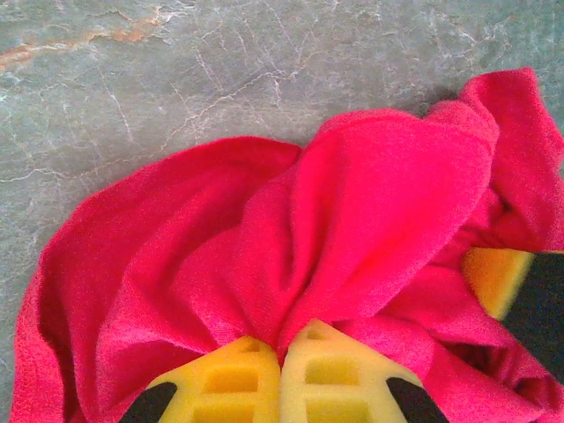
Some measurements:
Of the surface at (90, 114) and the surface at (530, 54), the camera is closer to the surface at (90, 114).
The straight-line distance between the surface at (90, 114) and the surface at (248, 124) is 7.4 centimetres.
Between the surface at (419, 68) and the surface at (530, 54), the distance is 12.2 centimetres.
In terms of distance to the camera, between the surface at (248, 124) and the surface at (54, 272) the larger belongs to the surface at (248, 124).
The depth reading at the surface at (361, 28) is 20.5 centimetres.
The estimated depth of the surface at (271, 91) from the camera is 18.5 centimetres.
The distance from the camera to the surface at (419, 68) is 22.7 centimetres.
